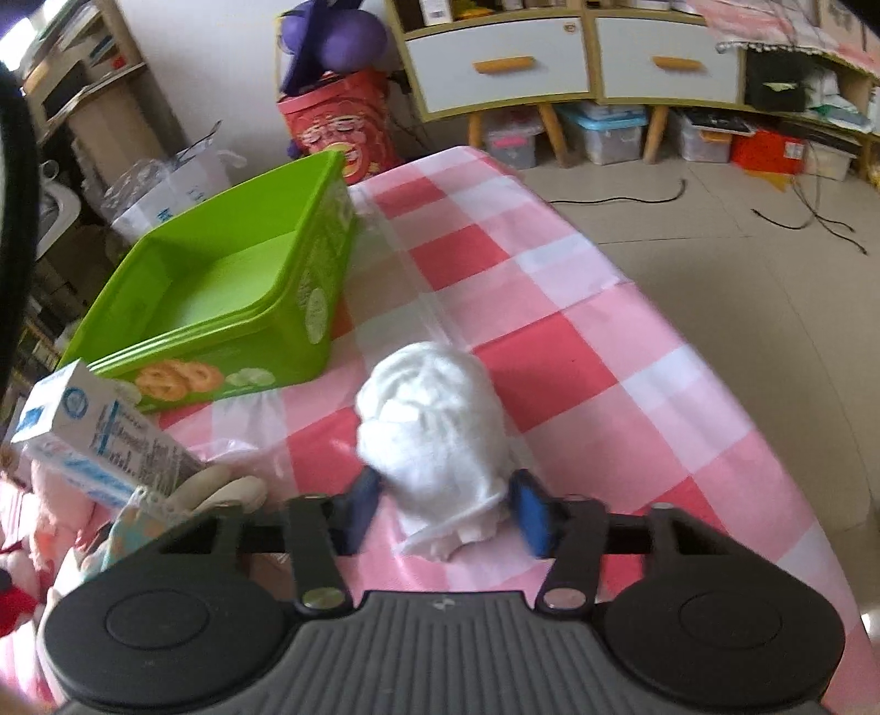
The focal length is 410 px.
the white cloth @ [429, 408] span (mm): 80
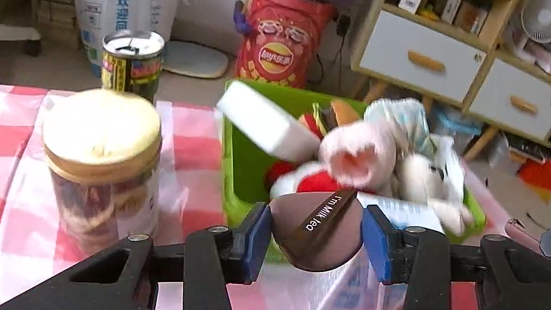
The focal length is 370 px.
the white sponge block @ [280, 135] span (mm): 93
